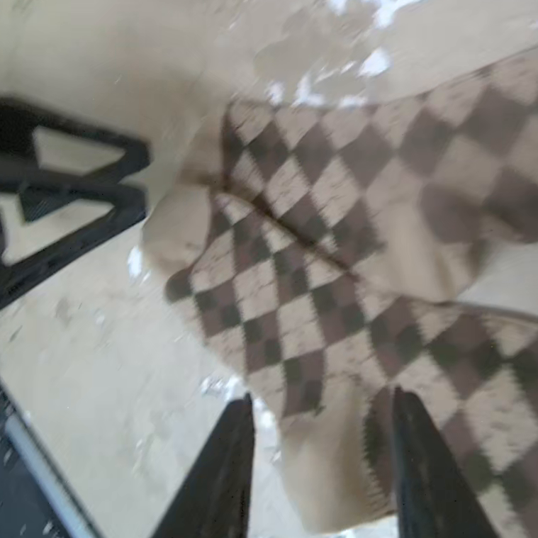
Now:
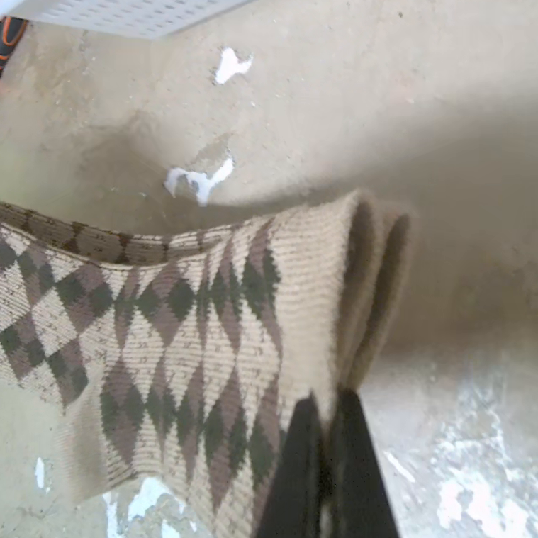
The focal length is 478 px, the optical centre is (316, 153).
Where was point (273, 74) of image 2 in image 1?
out of view
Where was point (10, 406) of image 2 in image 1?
hidden
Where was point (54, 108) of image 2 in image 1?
out of view
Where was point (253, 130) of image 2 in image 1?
out of view
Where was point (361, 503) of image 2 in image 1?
on the gripper
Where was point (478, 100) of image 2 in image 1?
out of view
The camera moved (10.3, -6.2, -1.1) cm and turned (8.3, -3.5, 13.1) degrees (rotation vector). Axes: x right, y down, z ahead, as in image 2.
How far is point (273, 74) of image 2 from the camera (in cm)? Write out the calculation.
Same point in image 1: out of view, so can't triangulate
Depth by eye ≈ 25.5 cm
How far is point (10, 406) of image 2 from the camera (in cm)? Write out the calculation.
Same point in image 1: hidden, so can't triangulate
Depth by eye ≈ 35.6 cm
